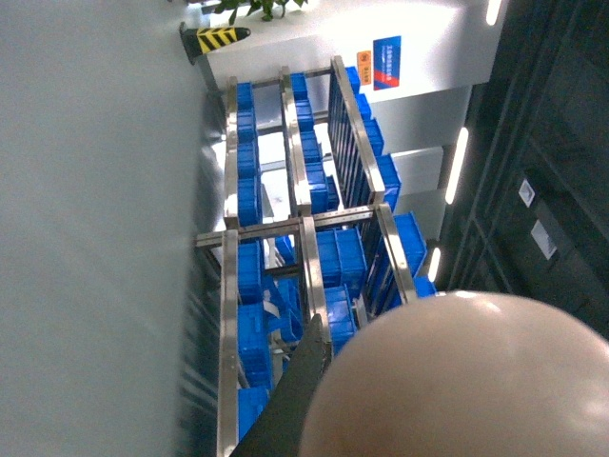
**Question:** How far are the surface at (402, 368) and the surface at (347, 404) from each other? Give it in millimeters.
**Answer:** 14 millimetres

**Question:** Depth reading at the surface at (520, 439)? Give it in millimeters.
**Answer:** 66 millimetres

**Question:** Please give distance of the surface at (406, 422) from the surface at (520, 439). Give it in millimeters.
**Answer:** 19 millimetres

